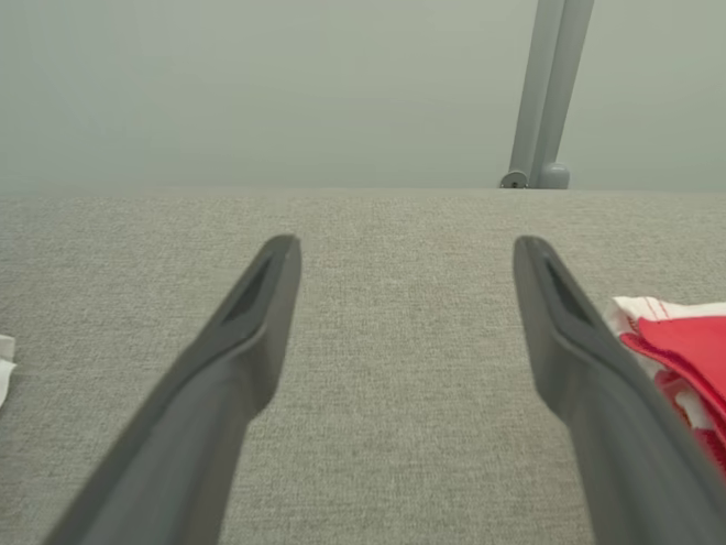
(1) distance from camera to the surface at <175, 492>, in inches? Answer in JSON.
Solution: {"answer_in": 2.5}
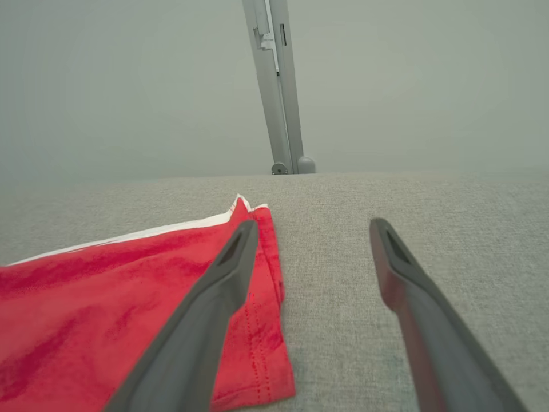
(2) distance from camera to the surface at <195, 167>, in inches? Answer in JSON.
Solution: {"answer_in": 27.5}
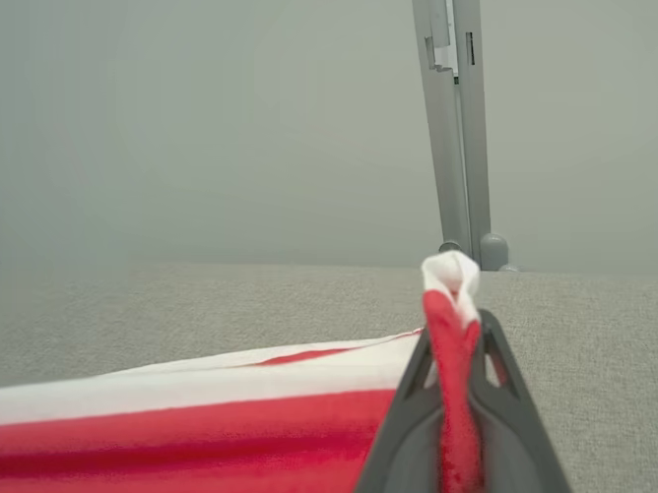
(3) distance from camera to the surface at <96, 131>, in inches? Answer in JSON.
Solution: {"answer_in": 33.6}
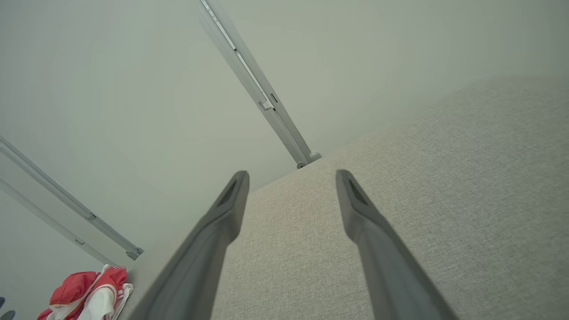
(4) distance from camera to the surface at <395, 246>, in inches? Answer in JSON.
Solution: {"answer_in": 2.7}
